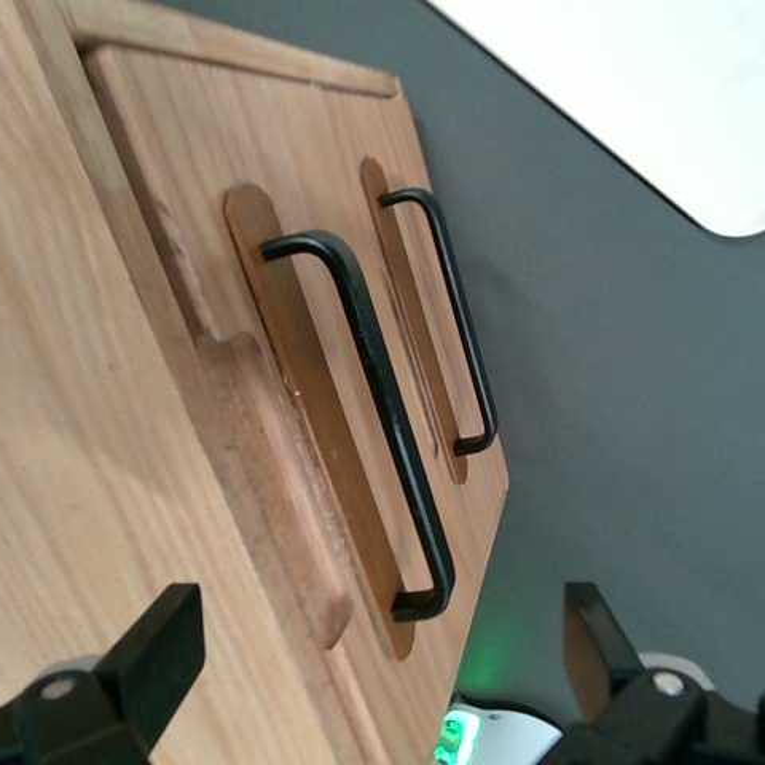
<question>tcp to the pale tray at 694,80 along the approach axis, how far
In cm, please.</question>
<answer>~27.1 cm</answer>
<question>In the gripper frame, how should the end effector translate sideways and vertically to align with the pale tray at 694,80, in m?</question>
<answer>right by 0.189 m, up by 0.217 m</answer>
